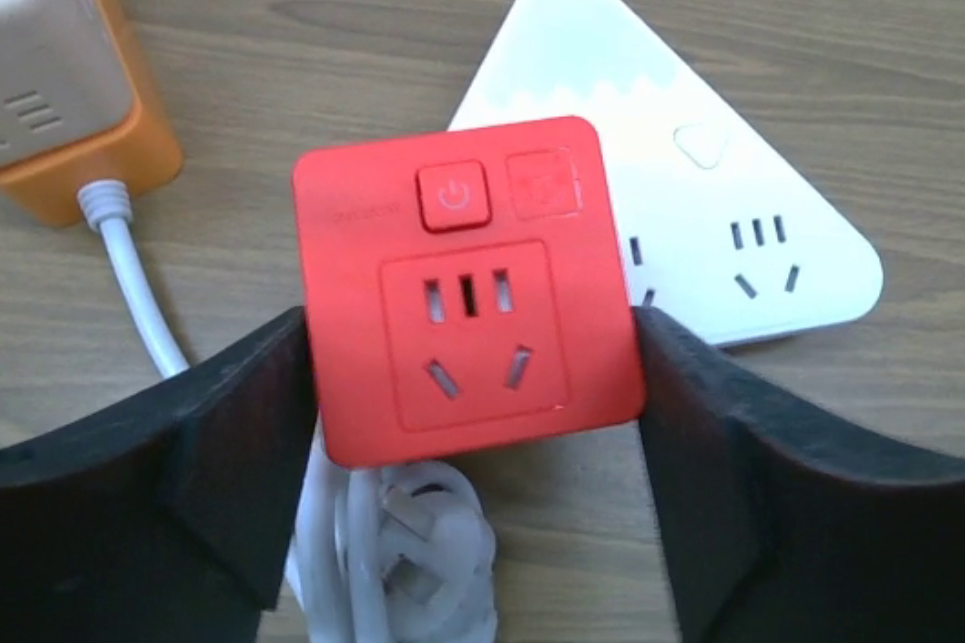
Quick check: the glossy red square socket block located at column 470, row 323 wider than 1 inch? Reply YES or NO.
YES.
